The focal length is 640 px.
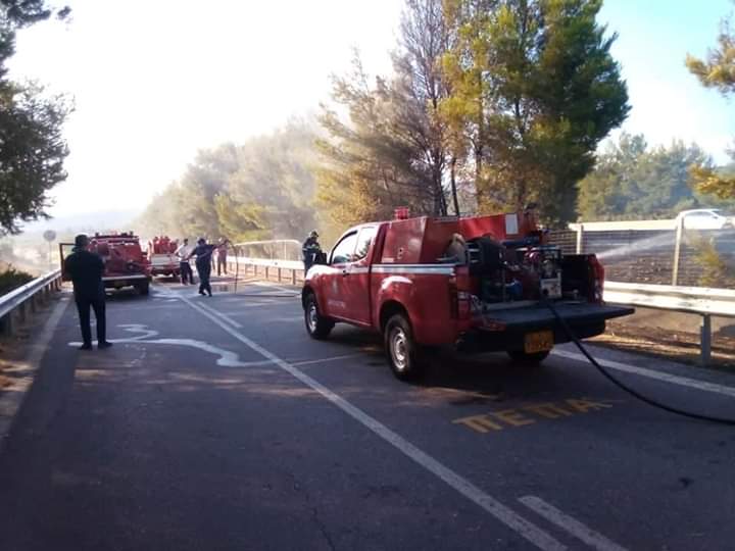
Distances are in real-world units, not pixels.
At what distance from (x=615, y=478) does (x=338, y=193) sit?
616 inches

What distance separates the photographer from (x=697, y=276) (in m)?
10.4

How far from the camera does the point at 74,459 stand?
495 cm

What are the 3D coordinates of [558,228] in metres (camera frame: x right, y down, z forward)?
(4.46, -1.11, 14.87)

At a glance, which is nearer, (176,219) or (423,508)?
(423,508)

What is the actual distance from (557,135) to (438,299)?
8.87 meters

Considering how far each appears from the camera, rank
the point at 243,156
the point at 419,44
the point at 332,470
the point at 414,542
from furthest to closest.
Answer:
the point at 243,156
the point at 419,44
the point at 332,470
the point at 414,542

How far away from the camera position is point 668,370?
7094 millimetres

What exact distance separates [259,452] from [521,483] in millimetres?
2010

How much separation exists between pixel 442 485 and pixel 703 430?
7.89 ft

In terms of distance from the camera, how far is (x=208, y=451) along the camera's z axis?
16.6 ft

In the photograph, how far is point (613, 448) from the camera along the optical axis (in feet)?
15.7

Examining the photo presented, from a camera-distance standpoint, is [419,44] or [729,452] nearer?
[729,452]

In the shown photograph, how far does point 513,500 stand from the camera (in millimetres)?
3938

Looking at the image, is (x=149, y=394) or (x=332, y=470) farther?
(x=149, y=394)

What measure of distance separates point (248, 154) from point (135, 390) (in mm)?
37220

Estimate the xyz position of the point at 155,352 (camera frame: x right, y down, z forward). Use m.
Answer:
(-3.12, 1.13, 9.40)

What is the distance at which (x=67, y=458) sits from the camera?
497 cm

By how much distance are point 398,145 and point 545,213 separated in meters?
4.89

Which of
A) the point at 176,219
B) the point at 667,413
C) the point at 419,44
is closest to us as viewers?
the point at 667,413

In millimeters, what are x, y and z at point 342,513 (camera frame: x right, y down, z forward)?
(-151, 1438, 3852)

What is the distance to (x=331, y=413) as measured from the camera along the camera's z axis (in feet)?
19.5

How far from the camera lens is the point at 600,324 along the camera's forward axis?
682cm
